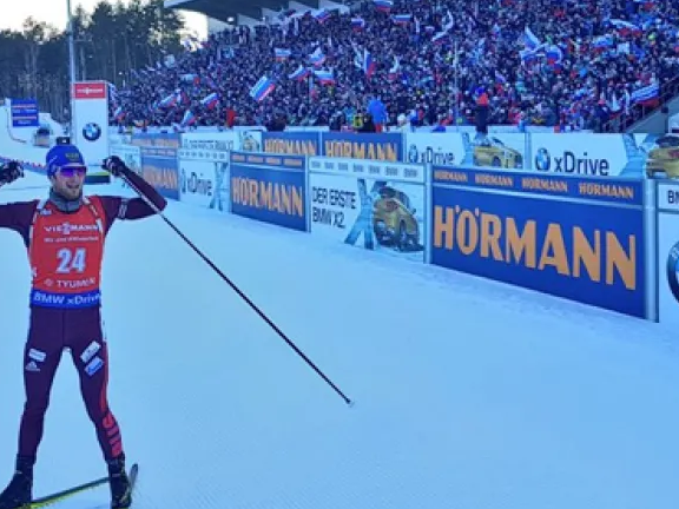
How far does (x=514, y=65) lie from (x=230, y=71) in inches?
877

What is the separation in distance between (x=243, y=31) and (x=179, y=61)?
27.6ft

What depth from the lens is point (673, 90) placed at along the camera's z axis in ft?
80.6

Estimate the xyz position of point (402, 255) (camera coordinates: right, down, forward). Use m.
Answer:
(0.76, 0.00, 11.88)

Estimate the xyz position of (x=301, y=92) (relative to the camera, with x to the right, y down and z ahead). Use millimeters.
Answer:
(-1596, -6692, 38317)

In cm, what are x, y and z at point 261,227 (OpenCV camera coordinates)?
(-132, -44, 1556)

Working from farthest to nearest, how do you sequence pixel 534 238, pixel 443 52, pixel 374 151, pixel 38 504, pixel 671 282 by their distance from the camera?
1. pixel 443 52
2. pixel 374 151
3. pixel 534 238
4. pixel 671 282
5. pixel 38 504

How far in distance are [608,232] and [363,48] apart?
29397 millimetres

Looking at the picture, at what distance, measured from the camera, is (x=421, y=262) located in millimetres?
11533

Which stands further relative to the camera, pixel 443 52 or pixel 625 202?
pixel 443 52

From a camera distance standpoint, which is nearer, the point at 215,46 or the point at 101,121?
the point at 101,121

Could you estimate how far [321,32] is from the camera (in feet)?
146

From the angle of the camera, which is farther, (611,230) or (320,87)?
(320,87)

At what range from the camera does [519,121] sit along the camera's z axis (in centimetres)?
2252

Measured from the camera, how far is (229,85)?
1773 inches

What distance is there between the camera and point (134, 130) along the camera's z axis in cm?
3815

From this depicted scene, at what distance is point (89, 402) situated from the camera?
4295 mm

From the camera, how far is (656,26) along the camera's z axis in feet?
86.1

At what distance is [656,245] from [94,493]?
553 cm

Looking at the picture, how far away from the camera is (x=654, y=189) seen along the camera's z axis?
8335 mm

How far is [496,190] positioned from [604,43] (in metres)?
17.8

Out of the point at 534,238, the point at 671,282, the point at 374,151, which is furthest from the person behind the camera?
the point at 374,151

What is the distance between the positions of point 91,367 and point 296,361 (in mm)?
3008
